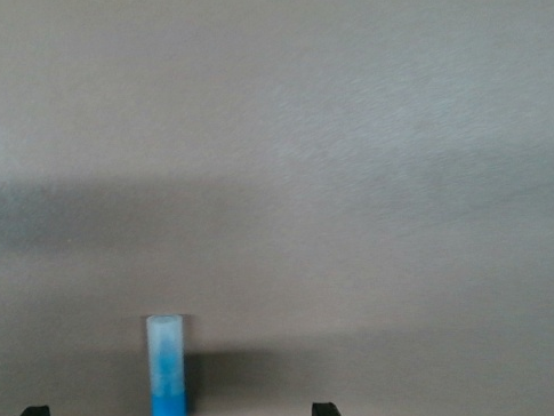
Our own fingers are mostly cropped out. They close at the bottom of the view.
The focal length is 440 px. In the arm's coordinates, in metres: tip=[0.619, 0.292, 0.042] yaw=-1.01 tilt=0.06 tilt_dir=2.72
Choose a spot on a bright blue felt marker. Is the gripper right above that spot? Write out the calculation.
Bright blue felt marker: at (165, 328)
Where the gripper would land: (192, 364)
Offset right in the picture: about -0.012 m
Offset up in the picture: about 0.019 m
Picture right, in the arm's axes = (cos(yaw), sin(yaw)) = (cos(-1.01), sin(-1.01)) = (0.532, -0.847)
Picture up, in the arm's axes = (-sin(yaw), cos(yaw)) = (0.847, 0.532)
Move = offset right * picture right + offset up * picture up = -0.012 * (0.532, -0.847) + 0.019 * (0.847, 0.532) = (0.010, 0.020) m
Target = tip + move = (0.619, 0.292) + (0.010, 0.020) = (0.629, 0.312) m
Length of the move = sqrt(0.010^2 + 0.020^2) = 0.022 m
Lined up (within 0.02 m)? 0.022 >= 0.02, so no
